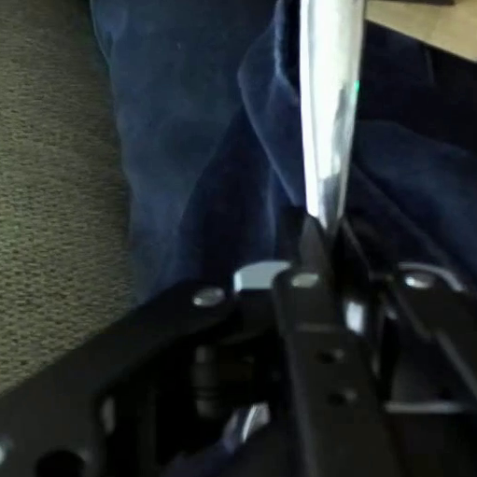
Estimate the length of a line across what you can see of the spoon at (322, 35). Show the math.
True span ≈ 1.4 cm
Opposite edges: (300, 35), (364, 37)
Span in the image = √((364 − 300)² + (37 − 35)²) = 64 px
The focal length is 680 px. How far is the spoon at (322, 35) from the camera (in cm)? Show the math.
Depth = focal length × true span / span in the image = 680 × 1.4 / 64 = 14.9 cm
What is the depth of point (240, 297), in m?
0.13
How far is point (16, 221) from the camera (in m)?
0.26
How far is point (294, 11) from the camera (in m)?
0.23
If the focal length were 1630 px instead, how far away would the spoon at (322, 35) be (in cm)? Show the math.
Depth = focal length × true span / span in the image = 1630 × 1.4 / 64 = 35.7 cm
